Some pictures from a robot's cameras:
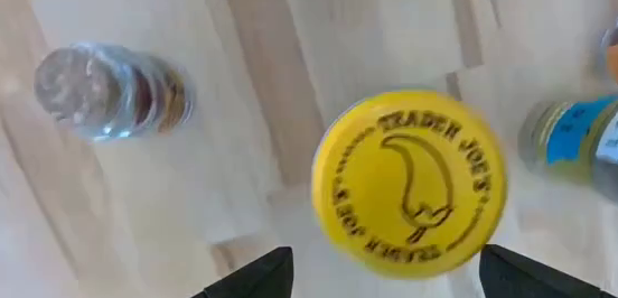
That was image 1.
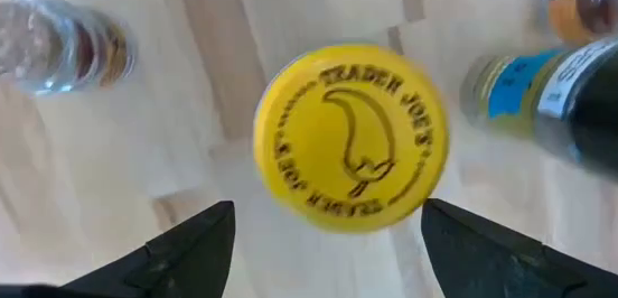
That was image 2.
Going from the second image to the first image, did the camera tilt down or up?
up
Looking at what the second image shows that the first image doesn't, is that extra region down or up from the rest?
down
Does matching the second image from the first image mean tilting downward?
yes
